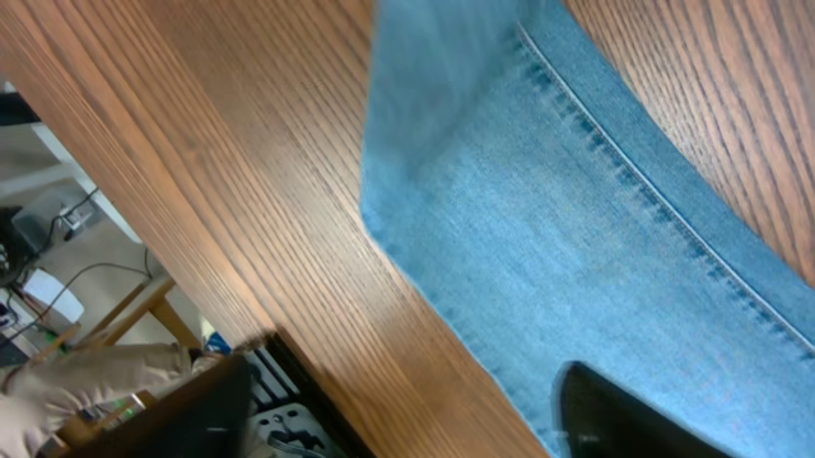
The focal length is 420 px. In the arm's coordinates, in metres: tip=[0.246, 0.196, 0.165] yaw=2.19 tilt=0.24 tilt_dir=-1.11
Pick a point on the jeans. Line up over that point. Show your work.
Jeans: pixel (562, 235)
Where the gripper would land: (476, 173)
Gap right in the picture: about 0.055 m
Gap up in the picture: about -0.034 m
Picture right, in the arm's axes = (cos(yaw), sin(yaw)) = (cos(2.19), sin(2.19)) = (-0.580, 0.814)
Picture up, in the arm's axes = (-sin(yaw), cos(yaw)) = (-0.814, -0.580)
Move = gap right * picture right + gap up * picture up = 0.055 * (-0.580, 0.814) + (-0.034) * (-0.814, -0.580) = (-0.004, 0.064) m
Target = tip + move = (0.246, 0.196) + (-0.004, 0.064) = (0.242, 0.260) m
Distance to move = sqrt((-0.004)^2 + 0.064^2) = 0.064 m
Lined up to begin with (within 0.02 m)? 0.064 >= 0.02, so no
